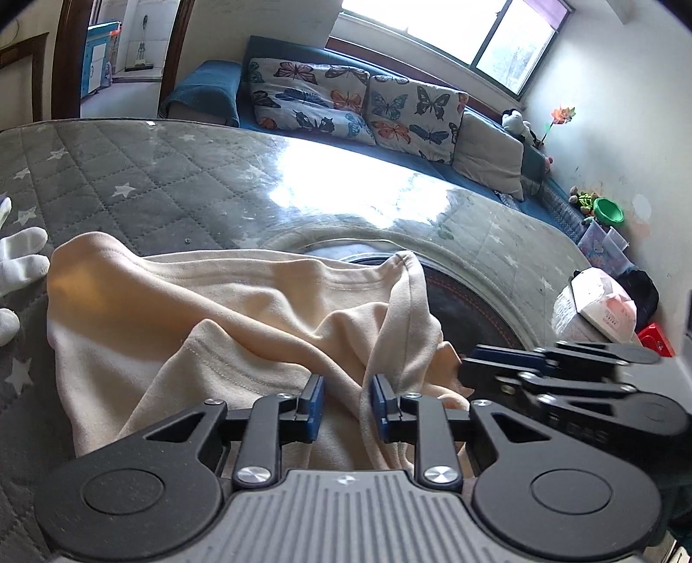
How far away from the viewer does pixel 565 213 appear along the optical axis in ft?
6.278

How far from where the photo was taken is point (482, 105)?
2093 millimetres

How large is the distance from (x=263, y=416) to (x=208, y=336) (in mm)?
73

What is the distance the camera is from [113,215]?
0.199 m

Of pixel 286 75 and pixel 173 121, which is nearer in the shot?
pixel 173 121

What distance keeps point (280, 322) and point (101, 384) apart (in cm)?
10.7

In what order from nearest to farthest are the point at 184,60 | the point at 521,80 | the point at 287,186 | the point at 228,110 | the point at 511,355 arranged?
the point at 511,355 → the point at 287,186 → the point at 228,110 → the point at 184,60 → the point at 521,80

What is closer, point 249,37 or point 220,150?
point 220,150

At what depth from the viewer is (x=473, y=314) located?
28.6cm

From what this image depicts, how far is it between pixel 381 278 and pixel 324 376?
0.315ft

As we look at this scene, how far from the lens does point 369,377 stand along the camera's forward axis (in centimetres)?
15.8

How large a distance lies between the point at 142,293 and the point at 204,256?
6.2 cm

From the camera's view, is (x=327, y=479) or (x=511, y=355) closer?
(x=327, y=479)

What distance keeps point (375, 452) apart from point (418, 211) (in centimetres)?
30.9

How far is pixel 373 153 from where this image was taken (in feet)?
4.563

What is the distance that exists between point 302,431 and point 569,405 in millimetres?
126

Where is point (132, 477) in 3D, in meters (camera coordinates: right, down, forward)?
(-0.047, 0.037, 0.050)

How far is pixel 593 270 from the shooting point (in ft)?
1.293

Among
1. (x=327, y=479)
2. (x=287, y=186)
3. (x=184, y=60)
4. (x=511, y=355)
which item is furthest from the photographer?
(x=184, y=60)

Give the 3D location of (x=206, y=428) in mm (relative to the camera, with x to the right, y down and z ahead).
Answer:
(-38, 33, 76)

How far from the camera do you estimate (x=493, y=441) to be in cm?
7.0

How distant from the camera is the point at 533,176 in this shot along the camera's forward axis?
2.057 meters

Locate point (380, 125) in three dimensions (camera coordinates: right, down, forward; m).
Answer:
(0.175, -0.955, 1.520)
